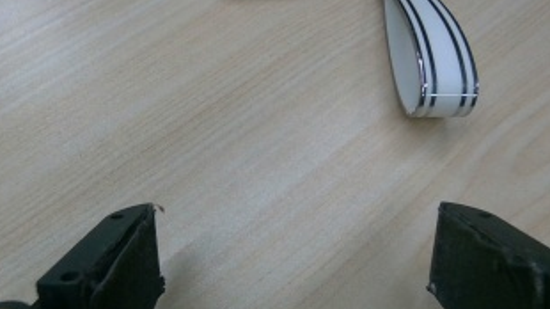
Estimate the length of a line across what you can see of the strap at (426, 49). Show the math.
Physical span ≈ 2.7 cm
Endpoints: (388, 55), (467, 43)
Span in the image = √((467 − 388)² + (55 − 43)²) = 80 px
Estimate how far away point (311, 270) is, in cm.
11.2
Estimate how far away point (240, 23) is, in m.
0.148
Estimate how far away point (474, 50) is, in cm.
14.3
